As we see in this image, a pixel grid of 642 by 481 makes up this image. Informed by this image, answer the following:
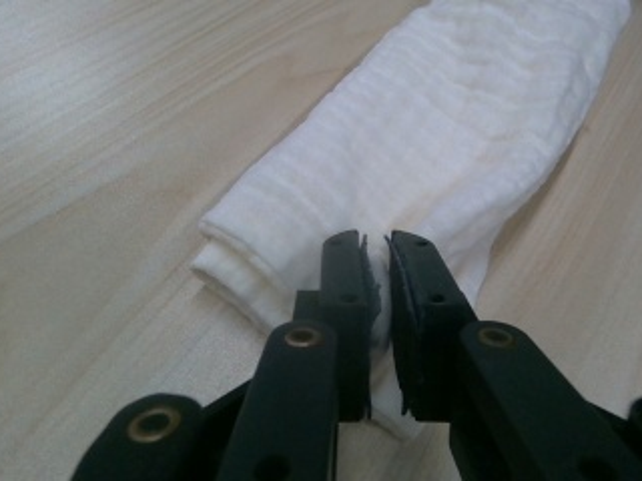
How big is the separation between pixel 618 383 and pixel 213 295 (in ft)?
0.37

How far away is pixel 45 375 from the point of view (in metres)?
0.10

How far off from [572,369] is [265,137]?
116 mm

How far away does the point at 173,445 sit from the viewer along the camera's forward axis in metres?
0.05

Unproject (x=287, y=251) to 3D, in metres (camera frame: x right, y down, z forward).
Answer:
(-0.007, 0.003, 0.099)

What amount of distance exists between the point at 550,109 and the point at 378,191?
3.17 inches

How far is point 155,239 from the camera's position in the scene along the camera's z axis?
0.408ft

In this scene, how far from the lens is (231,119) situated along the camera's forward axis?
0.15 m

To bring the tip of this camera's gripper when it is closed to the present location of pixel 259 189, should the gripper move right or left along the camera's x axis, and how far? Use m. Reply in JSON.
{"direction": "left", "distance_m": 0.028}

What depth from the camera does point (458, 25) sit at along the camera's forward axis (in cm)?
17.1

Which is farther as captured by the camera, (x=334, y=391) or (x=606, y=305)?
(x=606, y=305)

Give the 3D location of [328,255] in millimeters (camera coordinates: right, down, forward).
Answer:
(2, 3, 93)

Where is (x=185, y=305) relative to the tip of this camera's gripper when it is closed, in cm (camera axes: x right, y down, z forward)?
(-4.8, 1.0, 0.2)

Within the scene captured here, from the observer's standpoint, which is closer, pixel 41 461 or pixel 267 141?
pixel 41 461

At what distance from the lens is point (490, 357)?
0.209ft

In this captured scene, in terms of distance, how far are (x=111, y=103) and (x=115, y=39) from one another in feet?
0.11

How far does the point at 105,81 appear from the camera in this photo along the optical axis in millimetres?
154

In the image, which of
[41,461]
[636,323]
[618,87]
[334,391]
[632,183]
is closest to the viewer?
[334,391]

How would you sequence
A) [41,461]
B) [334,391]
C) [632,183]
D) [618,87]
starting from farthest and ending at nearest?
1. [618,87]
2. [632,183]
3. [41,461]
4. [334,391]

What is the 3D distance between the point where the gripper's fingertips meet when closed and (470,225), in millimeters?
30

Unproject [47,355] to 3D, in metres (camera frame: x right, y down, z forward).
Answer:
(-0.066, 0.028, 0.106)

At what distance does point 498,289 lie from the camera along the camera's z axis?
125mm

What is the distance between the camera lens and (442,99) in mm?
155

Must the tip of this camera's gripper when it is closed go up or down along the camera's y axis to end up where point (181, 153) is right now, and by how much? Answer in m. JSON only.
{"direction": "up", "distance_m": 0.035}

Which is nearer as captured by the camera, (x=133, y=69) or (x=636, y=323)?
(x=636, y=323)

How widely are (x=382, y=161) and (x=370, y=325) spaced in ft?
0.21

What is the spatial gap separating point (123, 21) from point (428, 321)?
0.555 feet
